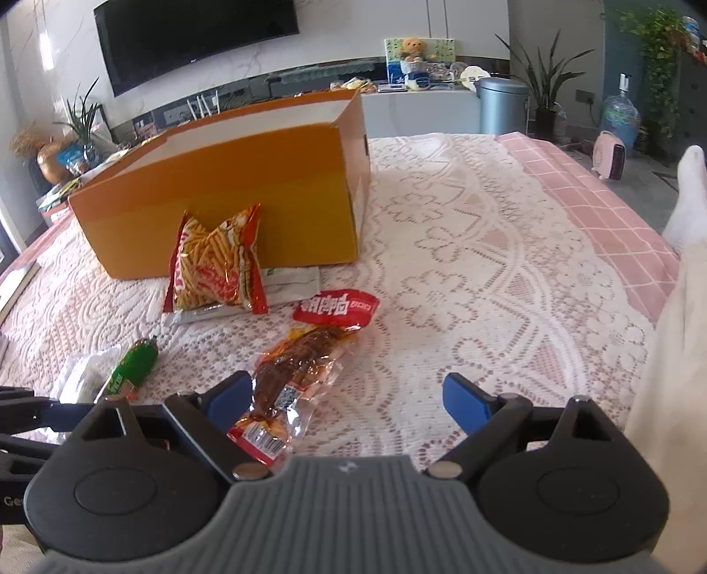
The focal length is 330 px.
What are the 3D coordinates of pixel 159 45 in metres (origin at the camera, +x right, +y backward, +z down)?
(-1.046, -1.191, -1.387)

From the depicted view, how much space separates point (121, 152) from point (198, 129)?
1.796 meters

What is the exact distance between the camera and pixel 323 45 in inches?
54.62

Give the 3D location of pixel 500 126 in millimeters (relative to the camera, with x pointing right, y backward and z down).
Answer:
(712, -1288, -802)

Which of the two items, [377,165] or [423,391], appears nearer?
[423,391]

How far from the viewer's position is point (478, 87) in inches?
50.02

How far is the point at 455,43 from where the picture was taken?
1356 millimetres

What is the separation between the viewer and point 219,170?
21.4 centimetres

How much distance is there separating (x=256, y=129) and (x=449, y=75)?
1.531m

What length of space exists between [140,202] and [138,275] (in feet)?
0.322

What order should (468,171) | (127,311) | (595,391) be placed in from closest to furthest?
1. (595,391)
2. (127,311)
3. (468,171)

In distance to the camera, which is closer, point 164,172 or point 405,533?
point 405,533

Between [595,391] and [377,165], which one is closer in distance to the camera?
[595,391]

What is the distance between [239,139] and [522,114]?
1.539 metres

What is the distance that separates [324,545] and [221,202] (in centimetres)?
24.1

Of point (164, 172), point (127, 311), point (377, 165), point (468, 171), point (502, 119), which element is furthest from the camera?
point (502, 119)

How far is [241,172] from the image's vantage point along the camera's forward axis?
0.706ft

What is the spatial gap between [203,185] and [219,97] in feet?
5.895

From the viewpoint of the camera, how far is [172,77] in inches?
55.53

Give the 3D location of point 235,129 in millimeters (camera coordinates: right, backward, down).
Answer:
(-151, -382, -224)

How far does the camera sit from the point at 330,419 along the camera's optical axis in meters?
0.181

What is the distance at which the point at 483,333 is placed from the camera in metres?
0.209

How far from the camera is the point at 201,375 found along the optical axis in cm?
21.3
